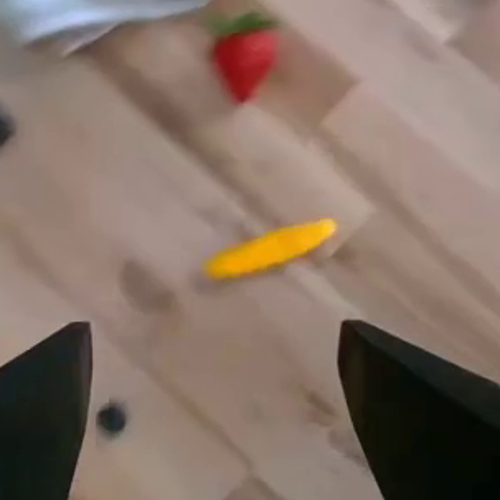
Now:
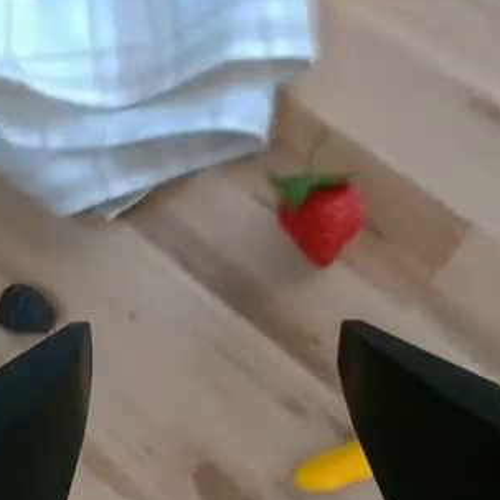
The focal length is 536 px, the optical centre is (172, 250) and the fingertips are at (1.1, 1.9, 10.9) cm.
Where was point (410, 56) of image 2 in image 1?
out of view
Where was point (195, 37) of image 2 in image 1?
out of view
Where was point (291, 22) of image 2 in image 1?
out of view
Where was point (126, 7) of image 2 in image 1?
out of view
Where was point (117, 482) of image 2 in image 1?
[48, 278]
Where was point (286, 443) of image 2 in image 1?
[199, 245]
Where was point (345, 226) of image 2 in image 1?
[261, 59]
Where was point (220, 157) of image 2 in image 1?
[168, 10]
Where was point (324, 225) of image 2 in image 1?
[245, 54]
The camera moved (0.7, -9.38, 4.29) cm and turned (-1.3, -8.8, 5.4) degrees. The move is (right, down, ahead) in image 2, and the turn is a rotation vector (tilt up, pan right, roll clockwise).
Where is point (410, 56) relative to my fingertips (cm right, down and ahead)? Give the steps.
In image 1: out of view, so can't triangulate
Depth ~ 22.2 cm
Right of the camera = (x - centre x) * depth / focal length = (410 - 172) * 22.2 / 536 = 9.9 cm
Down from the camera = (y - centre y) * depth / focal length = (56 - 250) * 22.2 / 536 = -8.0 cm
Offset = (right, down, depth) - fingertips = (9.9, -8.0, 22.2) - (1.1, 1.9, 10.9) = (8.8, -9.9, 11.3) cm
Between the fingers? no
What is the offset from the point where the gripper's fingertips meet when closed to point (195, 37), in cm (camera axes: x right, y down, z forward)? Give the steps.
In image 1: out of view, so can't triangulate
Depth ~ 21.2 cm
Right of the camera = (x - centre x) * depth / focal length = (195 - 172) * 21.2 / 536 = 0.9 cm
Down from the camera = (y - centre y) * depth / focal length = (37 - 250) * 21.2 / 536 = -8.4 cm
Offset = (right, down, depth) - fingertips = (0.9, -8.4, 21.2) - (1.1, 1.9, 10.9) = (-0.2, -10.3, 10.3) cm
Between the fingers? no
